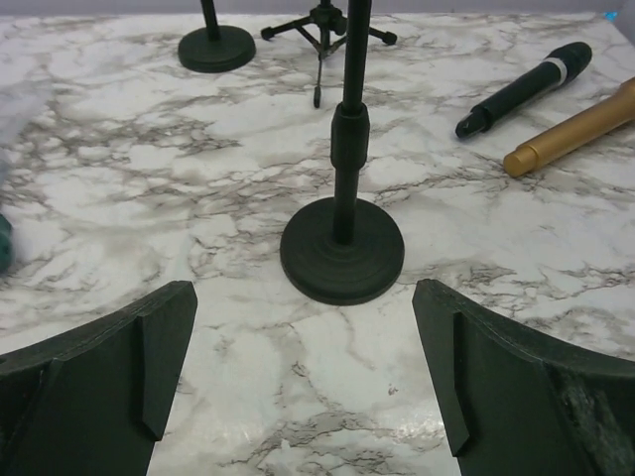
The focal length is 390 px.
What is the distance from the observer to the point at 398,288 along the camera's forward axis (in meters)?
0.329

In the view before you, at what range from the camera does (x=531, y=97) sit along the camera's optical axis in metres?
0.457

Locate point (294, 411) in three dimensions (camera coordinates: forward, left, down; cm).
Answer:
(27.1, 1.8, 12.0)

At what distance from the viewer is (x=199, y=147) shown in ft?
1.431

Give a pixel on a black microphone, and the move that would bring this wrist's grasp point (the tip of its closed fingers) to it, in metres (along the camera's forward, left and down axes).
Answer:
[526, 88], offset (0.303, -0.248, -0.197)

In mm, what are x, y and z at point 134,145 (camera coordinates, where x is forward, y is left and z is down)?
(439, 211, -108)

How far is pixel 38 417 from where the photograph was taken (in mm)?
68

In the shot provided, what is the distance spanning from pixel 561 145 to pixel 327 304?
29.9 cm

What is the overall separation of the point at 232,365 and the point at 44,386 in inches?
9.14

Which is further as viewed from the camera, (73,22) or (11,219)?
(73,22)

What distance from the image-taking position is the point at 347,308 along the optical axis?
31.8 centimetres

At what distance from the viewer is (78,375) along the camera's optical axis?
0.258ft

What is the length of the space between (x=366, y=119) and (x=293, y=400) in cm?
19.7

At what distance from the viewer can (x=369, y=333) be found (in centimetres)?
30.5

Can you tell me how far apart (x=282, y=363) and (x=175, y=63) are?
456mm

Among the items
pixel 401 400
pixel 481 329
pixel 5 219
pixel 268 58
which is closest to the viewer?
pixel 481 329

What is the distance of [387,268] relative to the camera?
32.7 cm

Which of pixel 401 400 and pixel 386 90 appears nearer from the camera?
pixel 401 400
